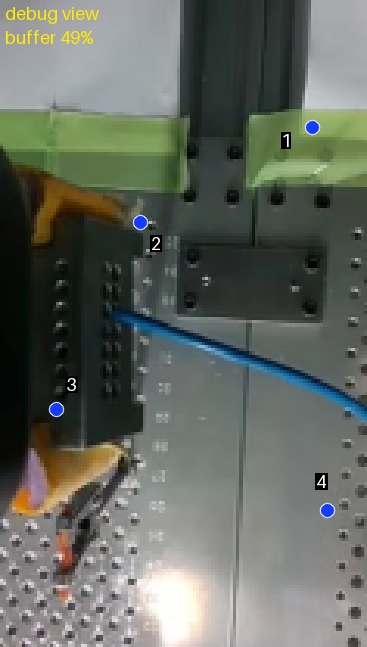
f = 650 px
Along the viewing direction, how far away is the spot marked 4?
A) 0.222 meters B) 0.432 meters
B
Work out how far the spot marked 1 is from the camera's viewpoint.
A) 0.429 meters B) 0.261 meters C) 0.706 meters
A
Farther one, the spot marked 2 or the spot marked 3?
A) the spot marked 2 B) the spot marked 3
A
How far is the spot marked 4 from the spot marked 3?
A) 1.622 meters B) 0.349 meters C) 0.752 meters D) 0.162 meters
B
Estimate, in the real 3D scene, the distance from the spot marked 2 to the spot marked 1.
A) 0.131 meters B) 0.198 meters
A
